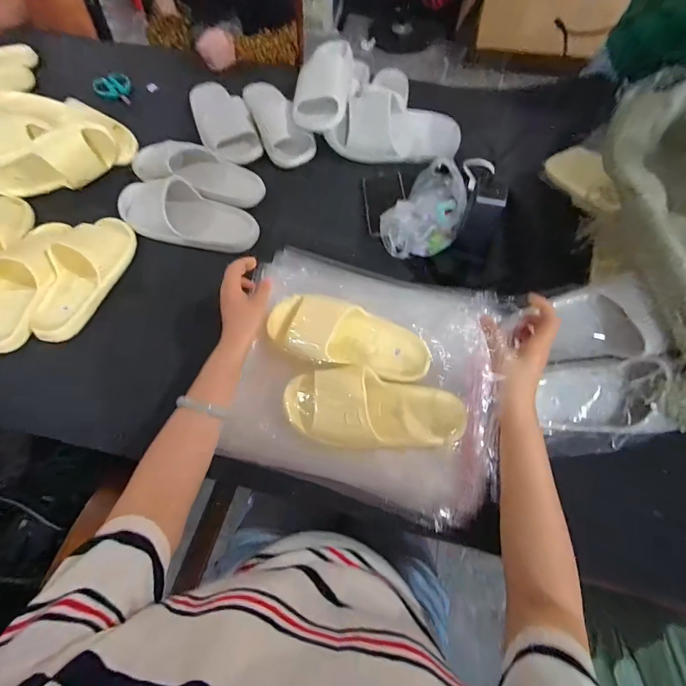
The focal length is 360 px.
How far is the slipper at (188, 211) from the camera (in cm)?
64.9
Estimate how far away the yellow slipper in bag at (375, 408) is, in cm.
47.4
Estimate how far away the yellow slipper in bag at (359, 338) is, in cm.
52.0
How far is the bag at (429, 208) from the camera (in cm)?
63.4
